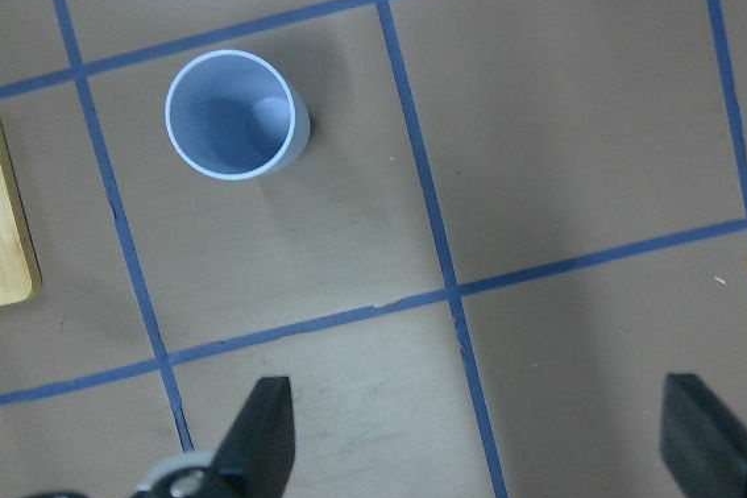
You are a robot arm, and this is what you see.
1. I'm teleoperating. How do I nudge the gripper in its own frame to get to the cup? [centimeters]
17 cm left / 6 cm up / 33 cm forward.
